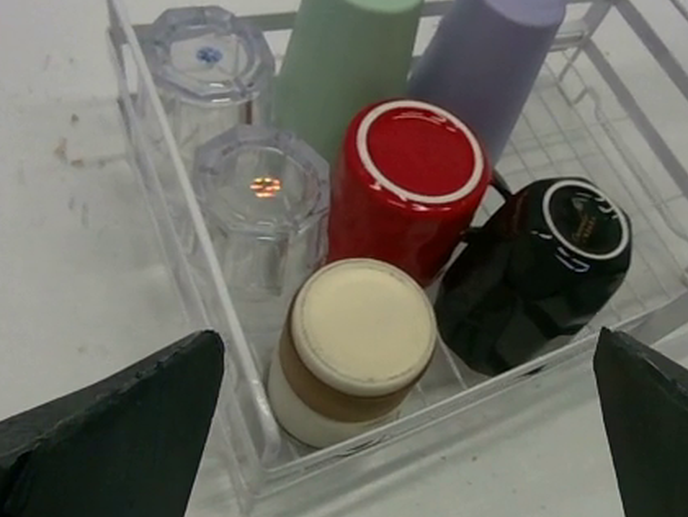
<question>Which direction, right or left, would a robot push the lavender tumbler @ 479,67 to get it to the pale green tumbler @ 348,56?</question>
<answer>Left</answer>
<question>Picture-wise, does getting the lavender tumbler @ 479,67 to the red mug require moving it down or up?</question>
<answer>Down</answer>
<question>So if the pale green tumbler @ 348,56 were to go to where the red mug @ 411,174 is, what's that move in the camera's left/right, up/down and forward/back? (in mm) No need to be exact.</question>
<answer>Right 34 millimeters, then down 65 millimeters, then back 12 millimeters</answer>
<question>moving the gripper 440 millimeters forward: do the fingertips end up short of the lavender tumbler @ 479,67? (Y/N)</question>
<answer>N</answer>
